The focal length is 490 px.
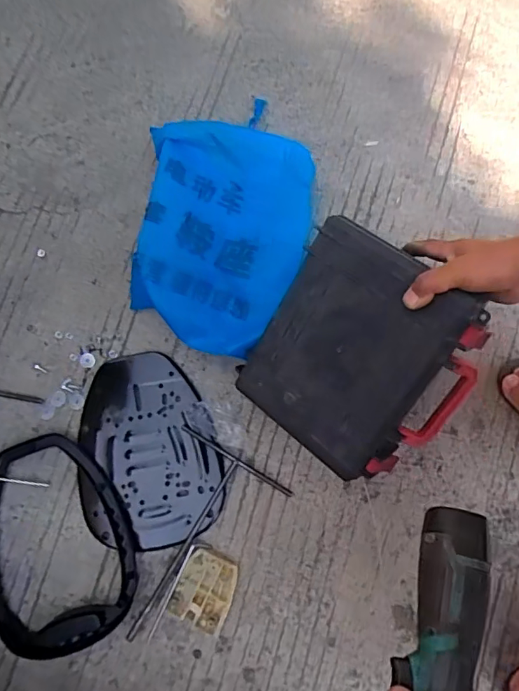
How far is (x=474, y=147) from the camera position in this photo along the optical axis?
84.7cm

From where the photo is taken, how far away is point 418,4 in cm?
89.6

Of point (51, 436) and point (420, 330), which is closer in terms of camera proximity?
point (420, 330)

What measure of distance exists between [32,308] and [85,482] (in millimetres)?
297

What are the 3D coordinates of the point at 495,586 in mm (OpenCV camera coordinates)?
(345, 353, 709)

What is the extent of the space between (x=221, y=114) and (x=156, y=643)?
859 mm

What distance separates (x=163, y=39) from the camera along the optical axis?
0.884m

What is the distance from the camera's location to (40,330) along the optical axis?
79.5cm

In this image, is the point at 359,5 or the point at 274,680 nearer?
the point at 274,680

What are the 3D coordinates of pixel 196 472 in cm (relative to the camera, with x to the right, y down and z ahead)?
(-9.6, 19.5, 74.2)

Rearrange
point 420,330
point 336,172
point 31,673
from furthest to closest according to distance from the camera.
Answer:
point 336,172 → point 31,673 → point 420,330

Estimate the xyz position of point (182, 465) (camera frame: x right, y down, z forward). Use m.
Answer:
(-0.118, 0.183, 0.743)

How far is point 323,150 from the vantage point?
85.2 cm

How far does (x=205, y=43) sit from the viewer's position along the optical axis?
2.915 feet

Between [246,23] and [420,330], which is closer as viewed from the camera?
[420,330]

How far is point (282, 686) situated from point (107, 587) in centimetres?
28.9

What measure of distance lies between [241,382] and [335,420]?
0.146 meters

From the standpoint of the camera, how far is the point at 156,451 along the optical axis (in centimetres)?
74.6

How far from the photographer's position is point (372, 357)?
0.581 m

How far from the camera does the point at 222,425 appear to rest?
2.432ft

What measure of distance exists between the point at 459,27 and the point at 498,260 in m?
0.647

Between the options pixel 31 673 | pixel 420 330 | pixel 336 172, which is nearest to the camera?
pixel 420 330

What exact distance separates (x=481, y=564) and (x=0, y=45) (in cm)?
109.1
